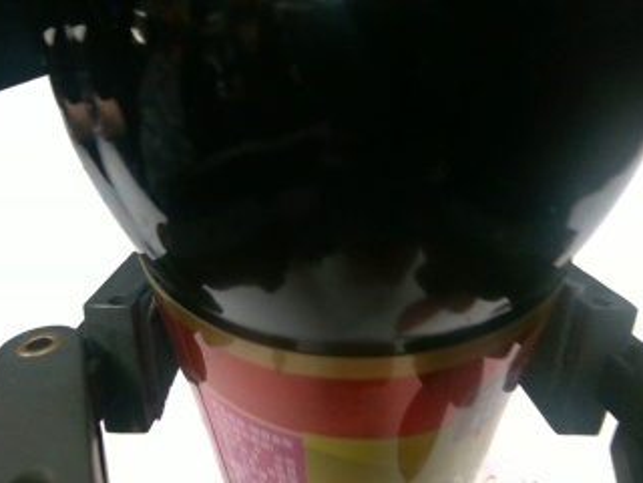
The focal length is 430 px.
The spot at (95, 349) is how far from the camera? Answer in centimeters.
7.1 cm
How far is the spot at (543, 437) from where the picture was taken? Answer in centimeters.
17.0 cm
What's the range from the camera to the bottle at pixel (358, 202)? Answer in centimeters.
4.3 cm
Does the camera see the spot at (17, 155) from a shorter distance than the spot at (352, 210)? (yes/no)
no
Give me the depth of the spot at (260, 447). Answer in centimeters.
7.1 cm
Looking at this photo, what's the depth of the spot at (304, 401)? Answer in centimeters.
6.1 cm
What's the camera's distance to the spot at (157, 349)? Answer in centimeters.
7.9 cm
